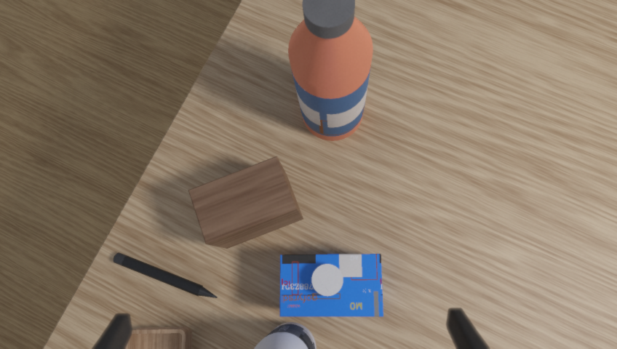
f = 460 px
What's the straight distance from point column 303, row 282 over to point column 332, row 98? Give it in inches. 5 inches
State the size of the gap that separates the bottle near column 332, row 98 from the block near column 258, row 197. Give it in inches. 2 inches
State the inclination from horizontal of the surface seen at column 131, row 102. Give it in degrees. 0 deg
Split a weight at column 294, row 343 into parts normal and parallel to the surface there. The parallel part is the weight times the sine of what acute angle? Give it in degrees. 71 deg
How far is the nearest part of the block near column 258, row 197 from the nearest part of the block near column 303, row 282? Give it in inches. 1 inch
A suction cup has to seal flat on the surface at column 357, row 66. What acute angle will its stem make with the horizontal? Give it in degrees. 24 deg
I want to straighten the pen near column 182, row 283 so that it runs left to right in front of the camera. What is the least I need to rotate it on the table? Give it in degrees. 20 deg
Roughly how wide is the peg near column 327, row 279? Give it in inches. 1 inch
